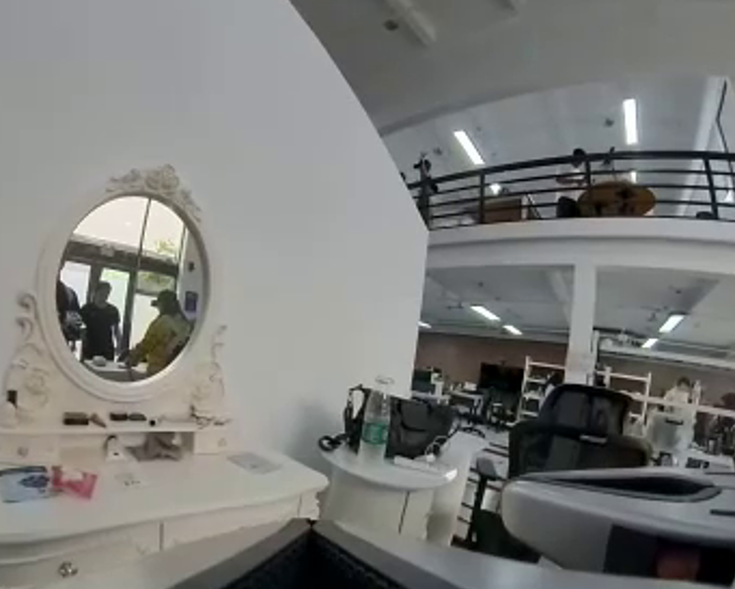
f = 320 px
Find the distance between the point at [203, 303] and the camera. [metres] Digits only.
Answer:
0.97
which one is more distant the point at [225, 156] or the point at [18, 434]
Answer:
point at [225, 156]
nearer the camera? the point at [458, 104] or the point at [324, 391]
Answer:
point at [324, 391]
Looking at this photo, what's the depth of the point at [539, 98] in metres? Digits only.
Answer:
4.33
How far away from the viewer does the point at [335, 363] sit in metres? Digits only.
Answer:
1.47
